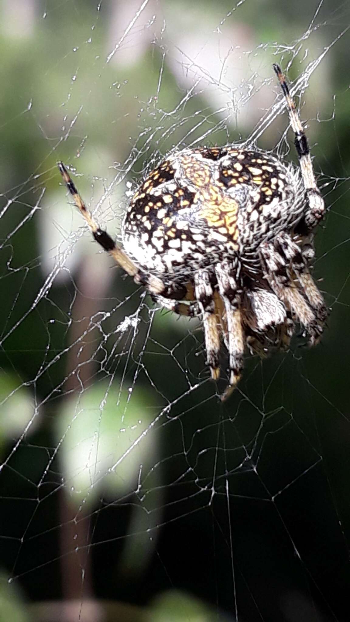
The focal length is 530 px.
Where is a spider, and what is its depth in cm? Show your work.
Position in the image: (227, 243)
Edges: (170, 156), (289, 340)
Apparent size = √((289 − 170)² + (340 − 156)²) = 219 px
True size ≈ 1.5 cm
Depth = focal length × true size ÷ apparent size = 530 × 1.5 ÷ 219 = 3.6 cm
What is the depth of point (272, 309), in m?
0.038
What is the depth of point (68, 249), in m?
0.050
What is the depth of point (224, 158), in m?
0.035
